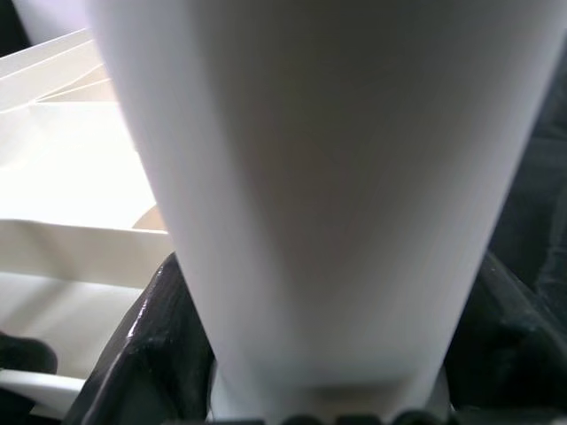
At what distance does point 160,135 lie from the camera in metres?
0.047

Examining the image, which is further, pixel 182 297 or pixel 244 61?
pixel 182 297

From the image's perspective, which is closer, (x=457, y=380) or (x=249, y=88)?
(x=249, y=88)

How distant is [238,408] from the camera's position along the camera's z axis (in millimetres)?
64

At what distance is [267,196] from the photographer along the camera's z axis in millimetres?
45

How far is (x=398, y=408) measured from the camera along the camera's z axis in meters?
0.061

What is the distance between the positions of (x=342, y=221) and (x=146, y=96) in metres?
0.029

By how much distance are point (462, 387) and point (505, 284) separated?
0.019m

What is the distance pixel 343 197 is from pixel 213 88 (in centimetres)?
2.0

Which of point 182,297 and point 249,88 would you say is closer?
point 249,88

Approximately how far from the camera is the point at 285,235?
0.048m

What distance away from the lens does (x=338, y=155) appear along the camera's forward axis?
0.136 feet

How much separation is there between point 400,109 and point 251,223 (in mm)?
23

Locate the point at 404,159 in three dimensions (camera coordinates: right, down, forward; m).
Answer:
(0.014, -0.006, 0.042)

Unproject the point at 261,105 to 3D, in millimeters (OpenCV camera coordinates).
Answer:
(-2, -11, 40)

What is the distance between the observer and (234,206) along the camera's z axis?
4.8cm

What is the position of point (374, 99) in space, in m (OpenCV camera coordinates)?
(0.010, -0.012, 0.038)

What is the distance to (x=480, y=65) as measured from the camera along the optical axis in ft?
0.123

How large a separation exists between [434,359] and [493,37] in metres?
0.049

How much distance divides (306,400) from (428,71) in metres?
0.051

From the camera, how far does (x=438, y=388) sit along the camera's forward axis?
6.4 centimetres
